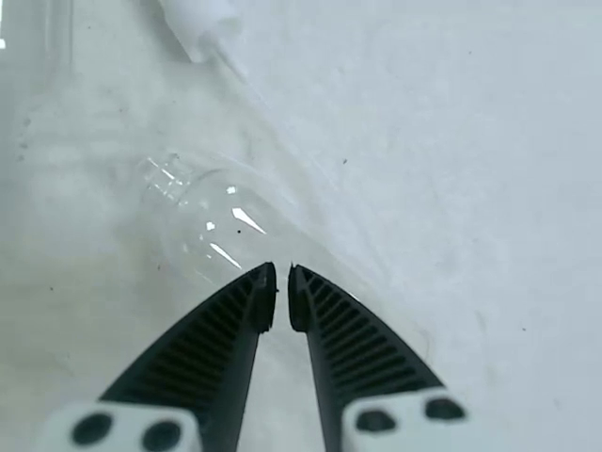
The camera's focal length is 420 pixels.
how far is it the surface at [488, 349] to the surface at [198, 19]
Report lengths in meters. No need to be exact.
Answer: Roughly 0.18 m.
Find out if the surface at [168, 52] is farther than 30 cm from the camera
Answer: No.
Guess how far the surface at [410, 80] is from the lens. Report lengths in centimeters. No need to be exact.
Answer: Roughly 18 cm.
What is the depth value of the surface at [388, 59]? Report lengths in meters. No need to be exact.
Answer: Roughly 0.18 m.
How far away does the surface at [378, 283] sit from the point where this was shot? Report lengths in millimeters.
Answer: Roughly 175 mm.
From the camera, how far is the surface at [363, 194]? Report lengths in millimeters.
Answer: Roughly 176 mm.
